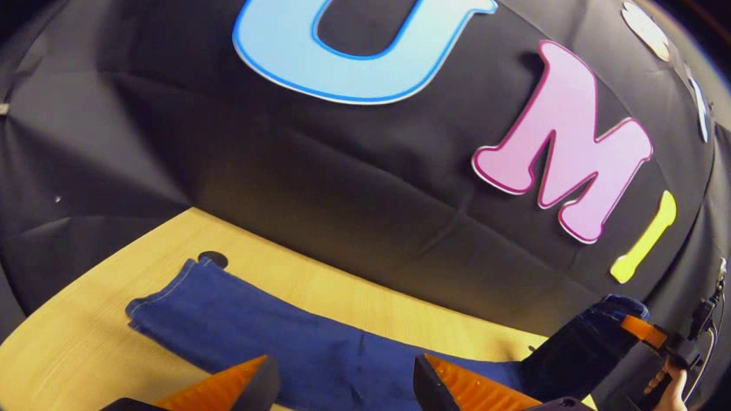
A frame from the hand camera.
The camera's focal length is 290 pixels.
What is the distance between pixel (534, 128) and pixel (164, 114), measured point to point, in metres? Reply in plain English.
The Euclidean distance from pixel (534, 128) to pixel (164, 114) measures 0.615 m.
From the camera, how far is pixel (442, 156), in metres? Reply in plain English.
From where the picture was taken, pixel (442, 156) is about 0.402 m away.
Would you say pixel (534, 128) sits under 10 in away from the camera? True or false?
False
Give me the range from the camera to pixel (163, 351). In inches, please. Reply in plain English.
The camera is separated from pixel (163, 351) by 8.5 in.
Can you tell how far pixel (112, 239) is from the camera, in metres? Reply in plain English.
Relative to the camera, pixel (112, 239) sits at a depth of 0.423 m.
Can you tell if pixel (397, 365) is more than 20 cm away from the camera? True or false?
True
